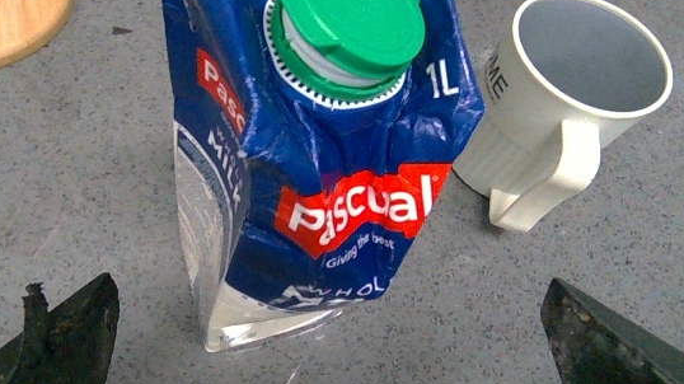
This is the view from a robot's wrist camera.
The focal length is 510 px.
**The white mug at (577, 70): how wide? Measure in mm.**
71 mm

